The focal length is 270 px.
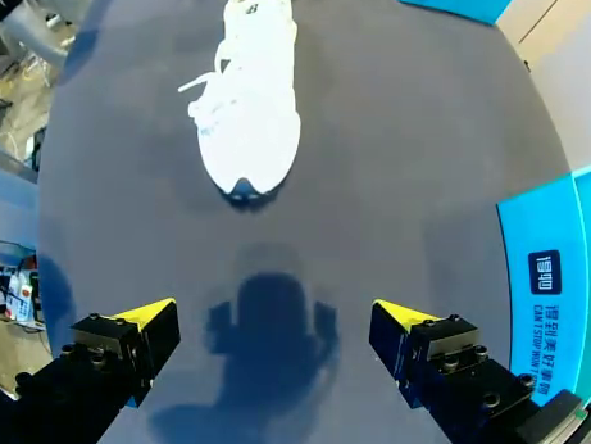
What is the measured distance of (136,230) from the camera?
0.261 meters

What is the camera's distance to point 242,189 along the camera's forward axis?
0.236m

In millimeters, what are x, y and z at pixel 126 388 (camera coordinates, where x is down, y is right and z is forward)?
(54, -52, 61)

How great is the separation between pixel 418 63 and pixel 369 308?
1.175 ft

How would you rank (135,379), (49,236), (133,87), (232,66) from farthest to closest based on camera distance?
(133,87), (49,236), (232,66), (135,379)

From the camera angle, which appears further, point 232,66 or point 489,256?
point 489,256

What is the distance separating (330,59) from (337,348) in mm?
358

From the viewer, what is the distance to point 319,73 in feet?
1.025

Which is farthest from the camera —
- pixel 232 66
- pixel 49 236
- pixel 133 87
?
pixel 133 87

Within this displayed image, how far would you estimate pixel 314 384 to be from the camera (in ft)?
0.831

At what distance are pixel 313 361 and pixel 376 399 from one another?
3.82 inches

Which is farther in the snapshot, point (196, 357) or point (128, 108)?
point (128, 108)

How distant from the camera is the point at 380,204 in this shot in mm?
290

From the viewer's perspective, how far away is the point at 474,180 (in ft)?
1.013

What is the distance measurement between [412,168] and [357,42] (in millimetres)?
207

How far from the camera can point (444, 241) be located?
0.954 ft

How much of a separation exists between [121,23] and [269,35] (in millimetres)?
345

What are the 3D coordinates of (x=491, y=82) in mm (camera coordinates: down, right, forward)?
(-246, 370, 350)

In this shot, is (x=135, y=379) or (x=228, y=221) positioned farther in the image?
(x=228, y=221)

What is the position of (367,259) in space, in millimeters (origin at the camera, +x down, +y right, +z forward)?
(41, 77, 279)

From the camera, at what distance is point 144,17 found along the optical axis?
12.27 inches

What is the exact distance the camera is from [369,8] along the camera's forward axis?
349 millimetres

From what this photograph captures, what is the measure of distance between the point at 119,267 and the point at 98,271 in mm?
33
